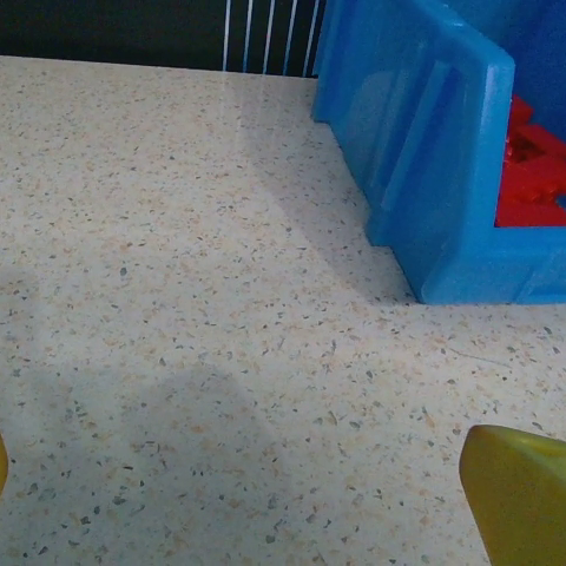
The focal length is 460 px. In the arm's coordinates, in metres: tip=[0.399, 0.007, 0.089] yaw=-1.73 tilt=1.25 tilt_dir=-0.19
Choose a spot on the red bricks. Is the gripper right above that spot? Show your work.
Red bricks: pixel (535, 164)
Going straight down, the gripper lands at: (209, 554)
Offset right in the picture ≈ 0.180 m
Offset up in the picture ≈ 0.194 m
Picture right, in the arm's axes = (cos(yaw), sin(yaw)) = (cos(-1.73), sin(-1.73)) = (-0.159, -0.987)
Picture up, in the arm's axes = (-sin(yaw), cos(yaw)) = (0.987, -0.159)
Move = offset right × picture right + offset up × picture up = 0.180 × (-0.159, -0.987) + 0.194 × (0.987, -0.159) = (0.163, -0.209) m
New position = tip + move = (0.399, 0.007) + (0.163, -0.209) = (0.562, -0.202) m
Length of the move = √(0.163² + (-0.209)²) = 0.265 m
Lined up (within 0.02 m)? 0.265 ≥ 0.02, so no
